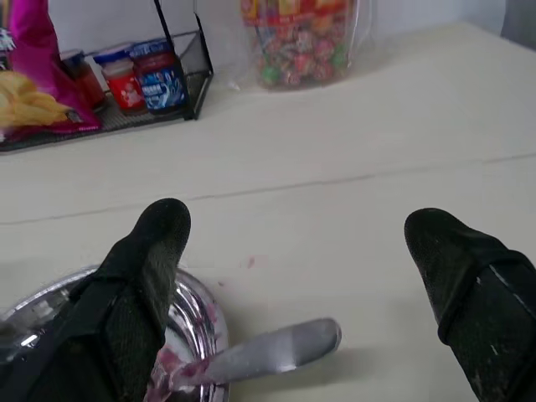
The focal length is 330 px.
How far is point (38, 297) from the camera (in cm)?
18.4
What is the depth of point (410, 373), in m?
0.137
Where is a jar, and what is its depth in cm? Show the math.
Pixel: (153, 56)
Endpoints: (139, 83), (177, 70)
Size in pixels = √((177 - 139)² + (83 - 70)²) = 40 px
Actual size ≈ 4.9 cm
Depth = focal length · actual size / size in pixels = 330 · 4.9 / 40 = 40.4 cm
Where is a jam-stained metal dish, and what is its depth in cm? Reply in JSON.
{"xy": [196, 331], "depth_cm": 14.6}
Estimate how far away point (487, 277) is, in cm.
6.6
